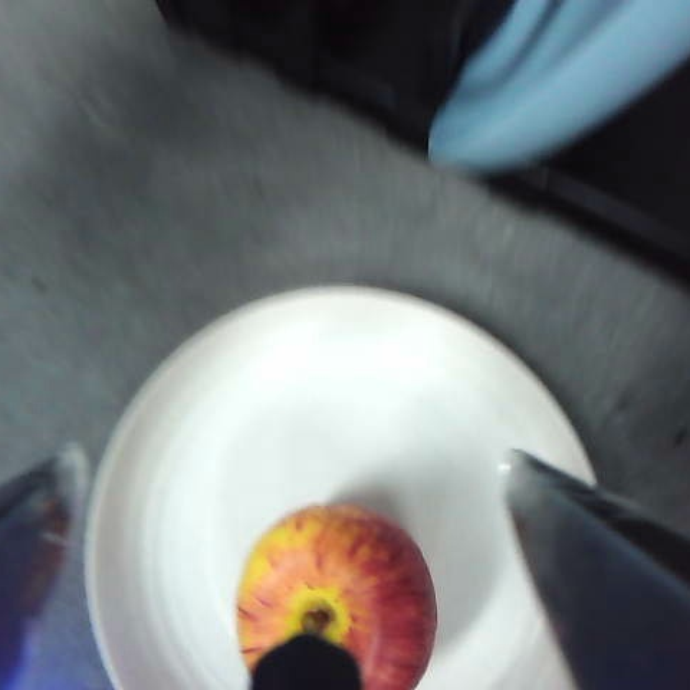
Do we move right or left to line up with the plate at (365, 396)?
=> right
Give the distance from the end effector fingertips to the apple at (337, 574).
=> 85 millimeters
